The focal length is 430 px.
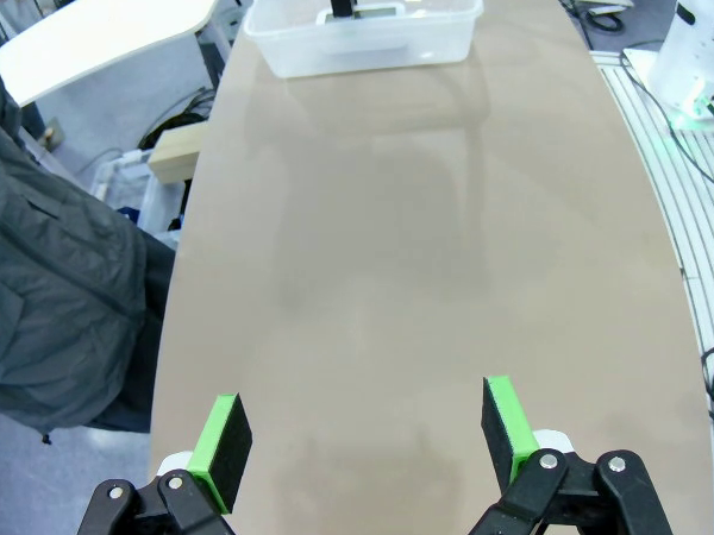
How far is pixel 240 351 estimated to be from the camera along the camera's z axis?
43.7 centimetres

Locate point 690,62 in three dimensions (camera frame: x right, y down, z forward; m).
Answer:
(0.599, -0.373, 0.544)

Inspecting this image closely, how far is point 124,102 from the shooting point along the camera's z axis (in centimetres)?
215.2

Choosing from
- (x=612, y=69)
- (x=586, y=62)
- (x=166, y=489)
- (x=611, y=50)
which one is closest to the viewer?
(x=166, y=489)

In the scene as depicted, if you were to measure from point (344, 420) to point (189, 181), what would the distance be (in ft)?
4.967

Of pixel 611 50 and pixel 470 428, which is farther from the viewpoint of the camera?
pixel 611 50

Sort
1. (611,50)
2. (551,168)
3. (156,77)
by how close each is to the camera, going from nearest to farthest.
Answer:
(551,168), (611,50), (156,77)

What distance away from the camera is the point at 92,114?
2174 mm

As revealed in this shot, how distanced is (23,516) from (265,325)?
183.7 centimetres

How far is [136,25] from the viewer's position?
0.823m

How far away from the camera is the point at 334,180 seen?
51.2 centimetres

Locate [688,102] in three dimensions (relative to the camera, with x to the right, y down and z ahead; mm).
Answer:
(636, -321, 612)

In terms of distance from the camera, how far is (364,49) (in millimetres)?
544

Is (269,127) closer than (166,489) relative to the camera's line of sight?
No

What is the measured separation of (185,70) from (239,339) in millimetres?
2262

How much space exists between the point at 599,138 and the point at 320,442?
1.628 ft

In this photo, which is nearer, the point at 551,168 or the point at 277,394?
the point at 277,394

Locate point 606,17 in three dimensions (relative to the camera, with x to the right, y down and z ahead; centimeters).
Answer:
(141.8, -143.8, 188.0)

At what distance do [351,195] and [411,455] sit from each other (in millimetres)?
293

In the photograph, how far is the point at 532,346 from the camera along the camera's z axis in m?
0.395

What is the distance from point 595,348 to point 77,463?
173.3 cm

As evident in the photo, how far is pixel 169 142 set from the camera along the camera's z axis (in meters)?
1.572

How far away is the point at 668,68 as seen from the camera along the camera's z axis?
0.607 metres
